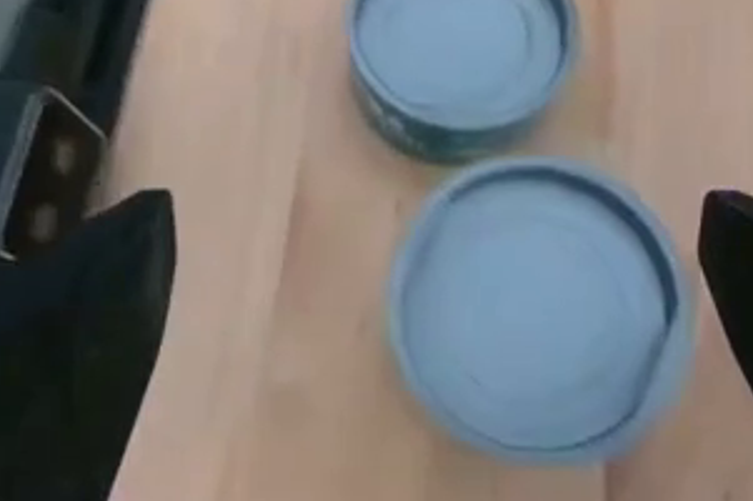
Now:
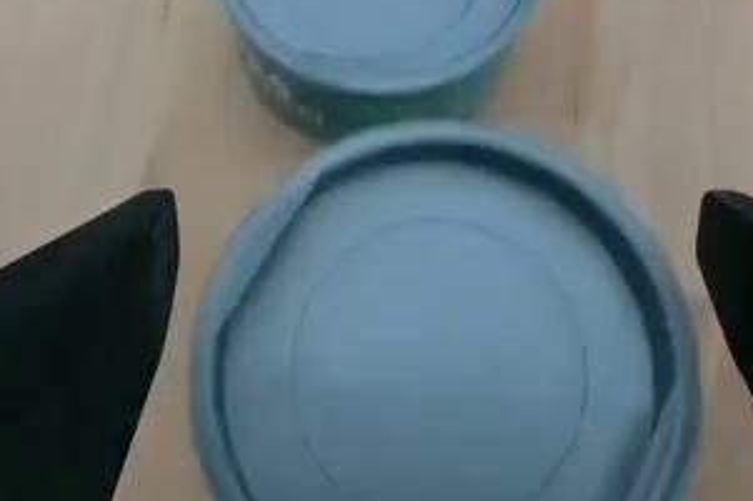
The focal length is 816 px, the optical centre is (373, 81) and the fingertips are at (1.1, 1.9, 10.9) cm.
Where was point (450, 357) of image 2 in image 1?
[537, 303]
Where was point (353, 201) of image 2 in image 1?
[472, 210]
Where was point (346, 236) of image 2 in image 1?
[469, 232]
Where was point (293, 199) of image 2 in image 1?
[437, 211]
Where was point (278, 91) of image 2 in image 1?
[394, 128]
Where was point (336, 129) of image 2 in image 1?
[435, 153]
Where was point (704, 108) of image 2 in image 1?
[696, 124]
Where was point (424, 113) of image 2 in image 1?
[502, 143]
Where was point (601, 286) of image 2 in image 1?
[629, 255]
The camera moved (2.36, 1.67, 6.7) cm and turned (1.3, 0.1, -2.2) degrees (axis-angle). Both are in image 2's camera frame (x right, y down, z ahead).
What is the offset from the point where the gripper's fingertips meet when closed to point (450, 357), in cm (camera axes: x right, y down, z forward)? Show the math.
In image 1: (537, 303)
Lens distortion: small
Without the rotation = (537, 303) rotated by (-1.3, -0.1, 2.2) degrees = (528, 329)
Parallax in x = 528 - 450 = 78 px
Pixels from centre = 528 - 373 = 155 px
Depth = (focal length * move right - pixels from centre * move ahead) / parallax = (816 * 2.36 - 155 * 6.7) / 78 = (1925.76 - 1038.5) / 78 = 887.26 / 78 = 11.4 cm
Right of the camera = (x - centre x) * depth / focal length = (450 - 373) * 11.4 / 816 = 1.1 cm
Down from the camera = (y - centre y) * depth / focal length = (357 - 81) * 11.4 / 816 = 3.9 cm
From the fingertips = (right, down, depth) - fingertips = (1.1, 3.9, 11.4) - (1.1, 1.9, 10.9) = (0.0, 2.0, 0.5) cm
Would closing now pinch that exact spot? no
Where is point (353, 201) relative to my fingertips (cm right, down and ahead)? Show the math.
In image 1: (472, 210)
Lens distortion: small
Without the rotation = (472, 210) rotated by (-1.3, -0.1, 2.2) degrees = (466, 233)
Parallax in x = 466 - 353 = 113 px
Pixels from centre = 466 - 373 = 93 px
Depth = (focal length * move right - pixels from centre * move ahead) / parallax = (816 * 2.36 - 93 * 6.7) / 113 = (1925.76 - 623.1) / 113 = 1302.66 / 113 = 11.5 cm
Right of the camera = (x - centre x) * depth / focal length = (353 - 373) * 11.5 / 816 = -0.3 cm
Down from the camera = (y - centre y) * depth / focal length = (201 - 81) * 11.5 / 816 = 1.7 cm
From the fingertips = (right, down, depth) - fingertips = (-0.3, 1.7, 11.5) - (1.1, 1.9, 10.9) = (-1.4, -0.2, 0.6) cm
Would closing now pinch that exact spot? maybe
